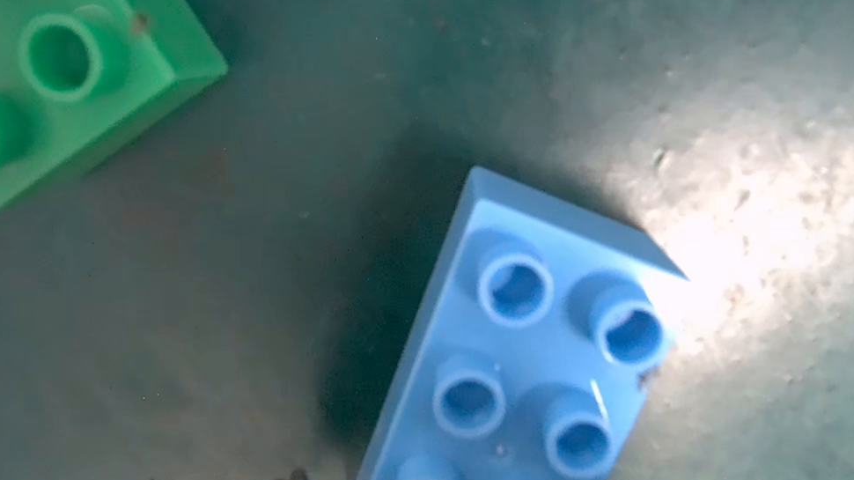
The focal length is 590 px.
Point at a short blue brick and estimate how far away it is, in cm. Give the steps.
Location: (540, 334)
Opposite edges: (393, 385), (612, 467)
Apparent size = √((612 - 393)² + (467 - 385)²) = 234 px
Physical size ≈ 3.2 cm
Distance from the camera = focal length × physical size / apparent size = 590 × 3.2 / 234 = 8.1 cm
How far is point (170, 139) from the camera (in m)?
0.091
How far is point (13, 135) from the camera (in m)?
0.071
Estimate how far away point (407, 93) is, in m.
0.088
